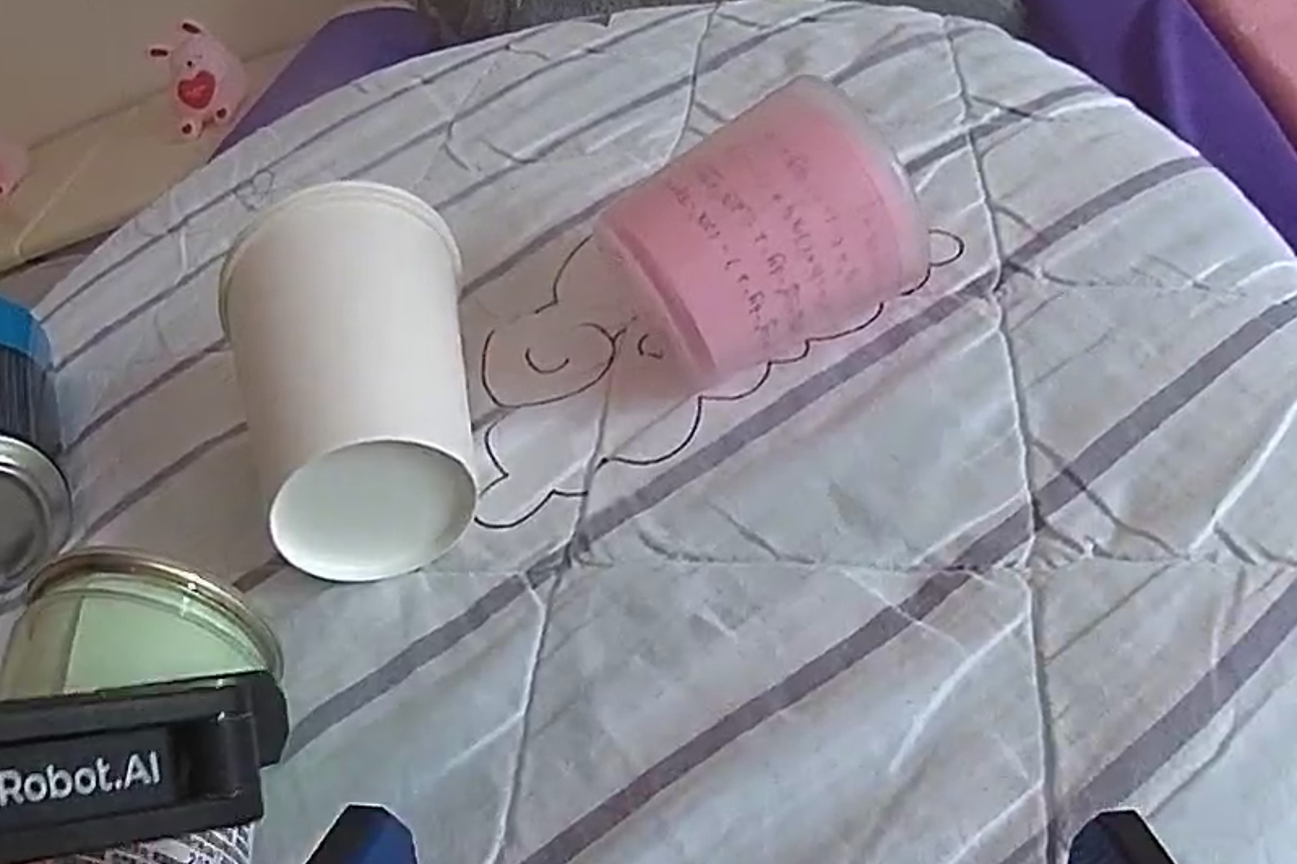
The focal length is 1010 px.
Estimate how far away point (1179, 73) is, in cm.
58.7
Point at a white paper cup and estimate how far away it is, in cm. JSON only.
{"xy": [344, 283], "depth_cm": 23.4}
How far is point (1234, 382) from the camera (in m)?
0.23
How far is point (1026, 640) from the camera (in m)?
0.20
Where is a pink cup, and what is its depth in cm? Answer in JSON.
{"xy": [786, 224], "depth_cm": 23.0}
